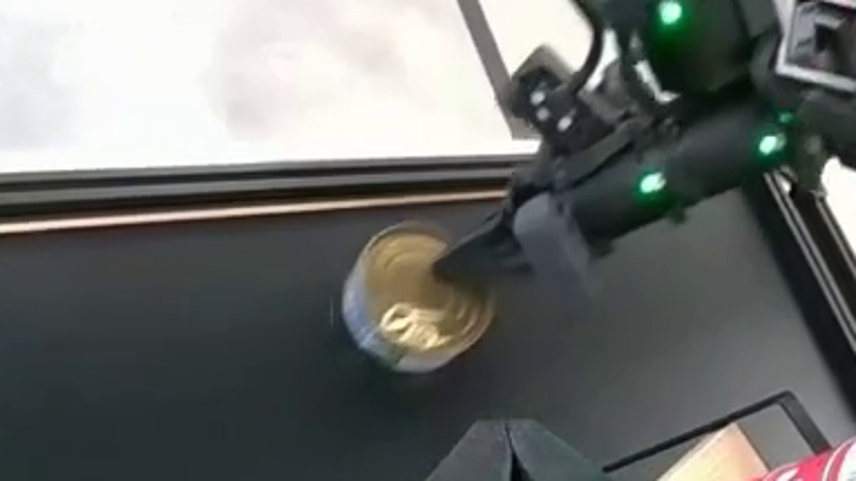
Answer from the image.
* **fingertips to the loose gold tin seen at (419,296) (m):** 0.336
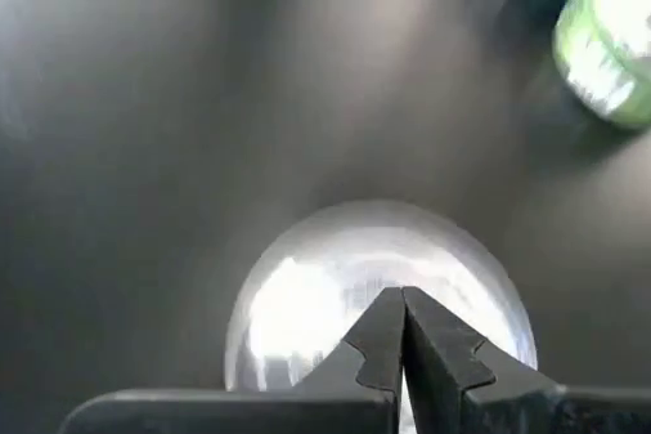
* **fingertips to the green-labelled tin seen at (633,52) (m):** 0.188
